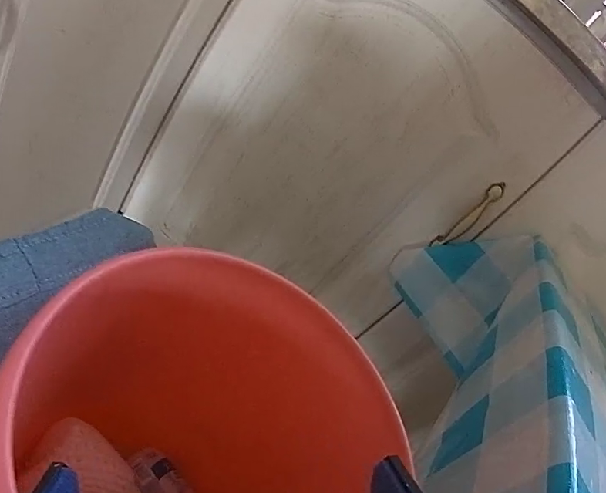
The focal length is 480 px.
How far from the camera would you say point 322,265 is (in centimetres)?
65.9

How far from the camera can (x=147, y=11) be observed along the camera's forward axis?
44.1 centimetres

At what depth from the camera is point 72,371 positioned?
234 millimetres

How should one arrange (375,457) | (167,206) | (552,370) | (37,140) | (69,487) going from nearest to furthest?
(69,487) < (375,457) < (552,370) < (37,140) < (167,206)

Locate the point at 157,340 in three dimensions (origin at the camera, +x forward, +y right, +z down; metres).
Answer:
(0.266, -0.086, 0.055)

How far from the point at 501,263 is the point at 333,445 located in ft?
1.138

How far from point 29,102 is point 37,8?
0.360 ft

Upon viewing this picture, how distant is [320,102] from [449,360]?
0.349 meters

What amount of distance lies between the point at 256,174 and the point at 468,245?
293mm

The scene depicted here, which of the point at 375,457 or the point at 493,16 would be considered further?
the point at 493,16

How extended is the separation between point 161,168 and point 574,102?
575 millimetres

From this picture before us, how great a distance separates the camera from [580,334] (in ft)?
1.201

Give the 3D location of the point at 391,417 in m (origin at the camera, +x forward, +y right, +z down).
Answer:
(0.252, 0.052, 0.093)

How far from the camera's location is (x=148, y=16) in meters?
0.450

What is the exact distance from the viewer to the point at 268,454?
0.991 feet

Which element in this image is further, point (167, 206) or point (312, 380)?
point (167, 206)

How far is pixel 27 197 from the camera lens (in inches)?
19.48

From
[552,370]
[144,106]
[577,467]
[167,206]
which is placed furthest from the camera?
[167,206]

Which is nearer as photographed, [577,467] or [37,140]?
[577,467]

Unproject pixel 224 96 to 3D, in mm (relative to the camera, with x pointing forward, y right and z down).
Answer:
(616, -98, -206)

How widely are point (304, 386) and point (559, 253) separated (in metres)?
0.407

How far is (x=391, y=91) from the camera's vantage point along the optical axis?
53.5 cm

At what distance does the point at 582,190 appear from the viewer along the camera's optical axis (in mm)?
486
